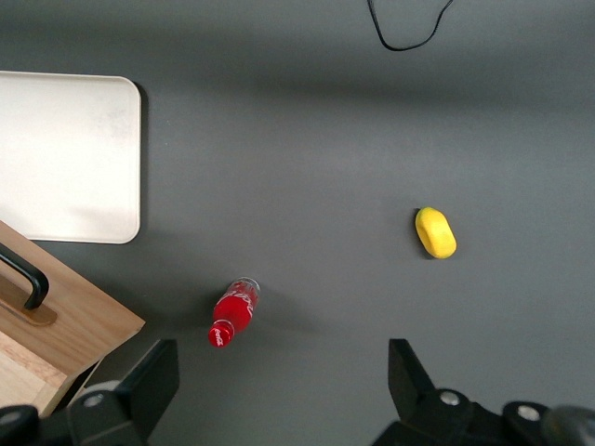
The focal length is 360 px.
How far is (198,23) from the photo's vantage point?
56.8 centimetres

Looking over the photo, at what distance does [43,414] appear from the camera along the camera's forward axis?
0.34 metres

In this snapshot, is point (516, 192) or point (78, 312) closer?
point (78, 312)

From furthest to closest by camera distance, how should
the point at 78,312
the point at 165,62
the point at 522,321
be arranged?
1. the point at 522,321
2. the point at 165,62
3. the point at 78,312

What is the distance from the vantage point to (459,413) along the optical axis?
0.09 meters

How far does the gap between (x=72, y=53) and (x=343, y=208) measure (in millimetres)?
504

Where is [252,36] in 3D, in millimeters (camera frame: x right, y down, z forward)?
(-79, -300, 571)

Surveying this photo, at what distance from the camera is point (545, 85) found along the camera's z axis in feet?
1.91

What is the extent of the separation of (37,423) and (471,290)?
635 mm

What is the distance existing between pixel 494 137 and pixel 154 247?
1.953 ft

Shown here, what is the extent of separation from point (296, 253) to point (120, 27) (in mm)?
461

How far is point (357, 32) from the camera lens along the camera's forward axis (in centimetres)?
57.2

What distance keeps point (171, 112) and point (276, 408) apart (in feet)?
1.76

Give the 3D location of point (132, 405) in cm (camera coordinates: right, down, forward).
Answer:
(-5.0, 5.4, 10.6)

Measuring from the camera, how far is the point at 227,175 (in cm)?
59.1

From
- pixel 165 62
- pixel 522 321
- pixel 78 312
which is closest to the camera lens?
pixel 78 312

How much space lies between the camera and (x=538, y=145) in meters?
0.59

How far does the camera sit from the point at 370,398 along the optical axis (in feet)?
2.07

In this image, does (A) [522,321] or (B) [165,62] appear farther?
(A) [522,321]

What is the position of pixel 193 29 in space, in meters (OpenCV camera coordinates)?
(-0.173, -0.311, 0.569)

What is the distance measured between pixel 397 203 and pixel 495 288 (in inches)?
9.00

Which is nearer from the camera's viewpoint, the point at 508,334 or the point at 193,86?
the point at 193,86

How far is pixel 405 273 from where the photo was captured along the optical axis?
60.9 cm
